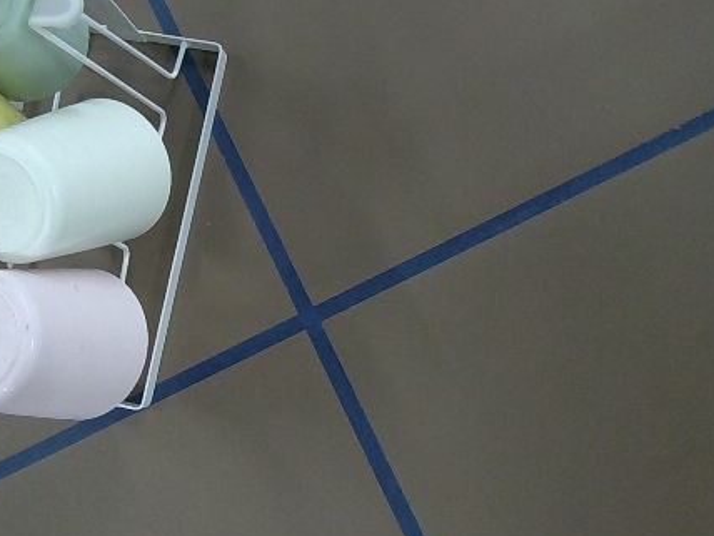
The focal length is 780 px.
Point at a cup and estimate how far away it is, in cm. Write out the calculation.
Location: (44, 344)
Opposite edges: (35, 271), (35, 416)
Apparent span = 416 - 271 = 145 px
True span ≈ 6.4 cm
Distance = focal length × true span / apparent span = 780 × 6.4 / 145 = 34.4 cm
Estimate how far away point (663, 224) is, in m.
0.430
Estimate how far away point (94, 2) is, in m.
0.436
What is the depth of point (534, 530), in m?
0.418
